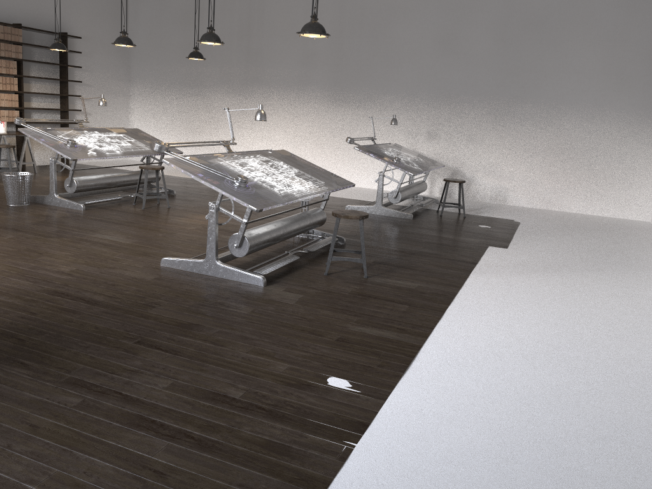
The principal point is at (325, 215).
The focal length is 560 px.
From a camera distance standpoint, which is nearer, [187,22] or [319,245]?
[319,245]

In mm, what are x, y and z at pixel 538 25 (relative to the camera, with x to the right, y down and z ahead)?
(3432, -3049, 9086)

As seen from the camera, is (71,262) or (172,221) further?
(172,221)

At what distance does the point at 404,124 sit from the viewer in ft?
33.4

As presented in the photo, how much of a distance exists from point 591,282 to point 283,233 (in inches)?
111

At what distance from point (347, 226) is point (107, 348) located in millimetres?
4067

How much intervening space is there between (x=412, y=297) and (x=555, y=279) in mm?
1616

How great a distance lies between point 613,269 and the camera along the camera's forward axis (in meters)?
5.62

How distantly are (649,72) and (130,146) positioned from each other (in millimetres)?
7742

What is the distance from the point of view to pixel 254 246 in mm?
4516

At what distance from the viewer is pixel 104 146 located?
7284mm

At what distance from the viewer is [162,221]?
6.42 metres

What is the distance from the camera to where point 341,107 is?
1059 centimetres

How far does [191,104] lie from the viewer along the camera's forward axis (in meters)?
11.9

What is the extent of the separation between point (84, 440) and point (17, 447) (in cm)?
24

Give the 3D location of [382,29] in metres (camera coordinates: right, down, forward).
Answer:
(1.02, -3.32, 10.08)

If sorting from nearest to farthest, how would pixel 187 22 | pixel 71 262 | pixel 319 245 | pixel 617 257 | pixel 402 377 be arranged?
pixel 402 377 → pixel 71 262 → pixel 319 245 → pixel 617 257 → pixel 187 22

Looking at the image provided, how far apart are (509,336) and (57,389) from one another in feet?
8.69

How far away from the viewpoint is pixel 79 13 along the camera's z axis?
1098cm

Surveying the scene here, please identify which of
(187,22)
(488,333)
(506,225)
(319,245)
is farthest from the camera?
(187,22)

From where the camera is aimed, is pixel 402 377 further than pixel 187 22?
No

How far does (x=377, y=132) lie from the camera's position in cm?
1039

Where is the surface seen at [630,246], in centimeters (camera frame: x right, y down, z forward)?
(368, 38, 682)
